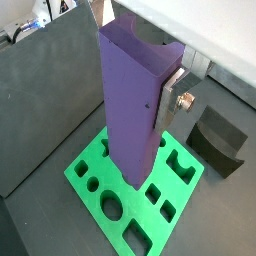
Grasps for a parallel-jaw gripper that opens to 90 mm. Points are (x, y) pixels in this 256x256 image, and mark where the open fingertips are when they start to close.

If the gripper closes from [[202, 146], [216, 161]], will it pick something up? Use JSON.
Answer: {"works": false, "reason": "too_narrow"}

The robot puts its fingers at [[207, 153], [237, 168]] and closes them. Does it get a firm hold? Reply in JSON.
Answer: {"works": false, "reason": "slips"}

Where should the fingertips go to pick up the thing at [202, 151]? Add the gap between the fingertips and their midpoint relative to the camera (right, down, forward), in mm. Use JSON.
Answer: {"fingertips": [[217, 144], [227, 179]], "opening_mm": 69, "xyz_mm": [234, 58, 374]}

